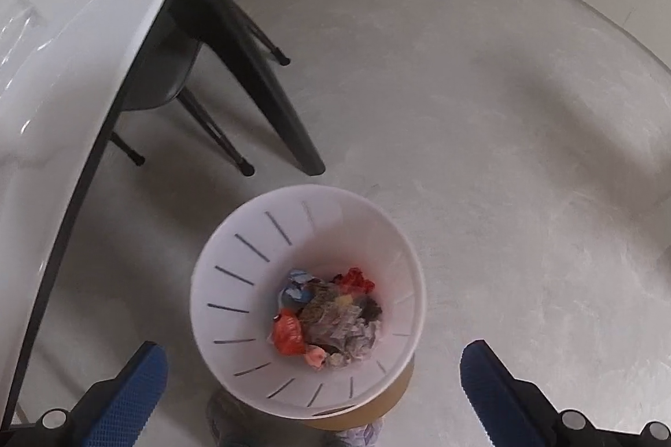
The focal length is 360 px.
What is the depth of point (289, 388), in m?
0.416
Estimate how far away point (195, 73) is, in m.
1.149
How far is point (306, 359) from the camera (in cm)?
52.4
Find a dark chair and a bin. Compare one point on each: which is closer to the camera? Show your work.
Dark chair: pixel (175, 61), depth ≈ 61.5 cm
Bin: pixel (227, 292), depth ≈ 44.9 cm
Comparison: 44.9 < 61.5
Answer: bin
